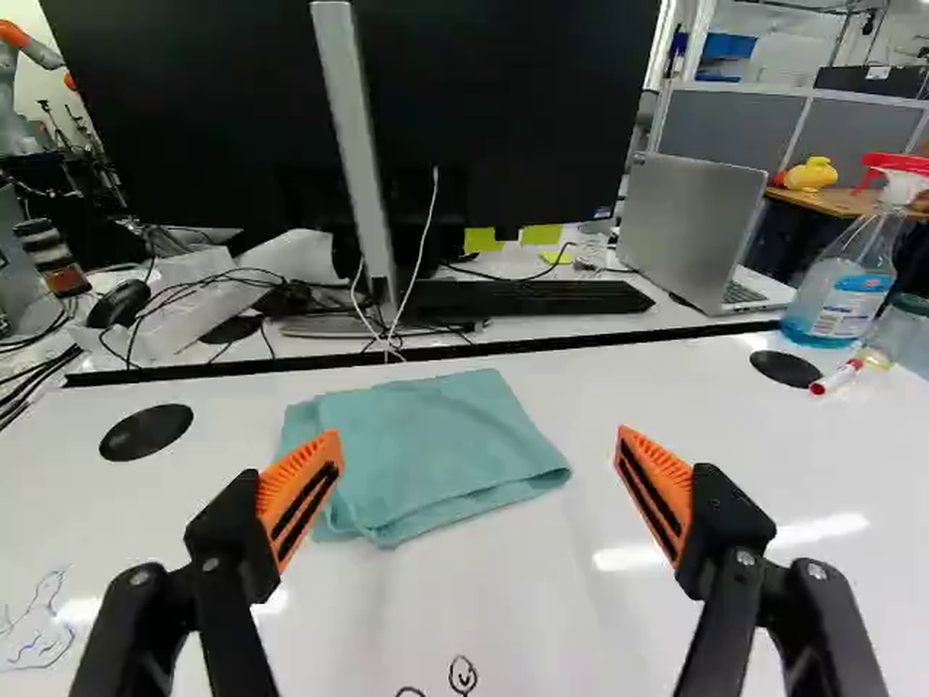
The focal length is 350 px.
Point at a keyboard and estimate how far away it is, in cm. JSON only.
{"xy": [437, 298], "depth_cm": 58.9}
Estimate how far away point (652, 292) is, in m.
0.69
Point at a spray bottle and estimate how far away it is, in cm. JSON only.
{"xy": [849, 279], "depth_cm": 47.5}
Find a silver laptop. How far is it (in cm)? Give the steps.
Position in the image: (691, 211)
Edge pixels: (699, 310), (722, 165)
Size in the image = sqrt((722 - 699)**2 + (310 - 165)**2) = 147 px
Actual size ~ 23.0 cm
Distance from the camera = focal length * actual size / size in the image = 350 * 23.0 / 147 = 54.8 cm
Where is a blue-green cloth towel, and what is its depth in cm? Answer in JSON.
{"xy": [440, 450], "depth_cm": 34.6}
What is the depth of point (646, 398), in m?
0.44
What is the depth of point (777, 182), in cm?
203.1
